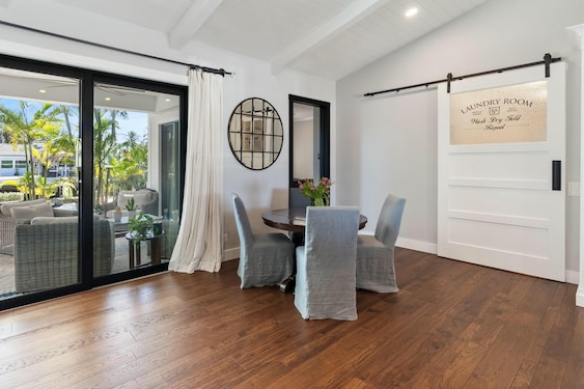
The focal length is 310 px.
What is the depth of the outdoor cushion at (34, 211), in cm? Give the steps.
Opposite edges: (11, 214), (52, 208)
Real size ≈ 37.1 cm
Size in pixels = sqrt((52 - 11)^2 + (214 - 208)^2) = 41 px
Depth = focal length * real size / size in pixels = 310 * 37.1 / 41 = 280.5 cm
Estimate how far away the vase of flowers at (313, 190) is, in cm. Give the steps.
Opposite edges: (297, 182), (333, 182)
Real size ≈ 35.2 cm
Size in pixels = 333 - 297 = 36 px
Depth = focal length * real size / size in pixels = 310 * 35.2 / 36 = 303.1 cm
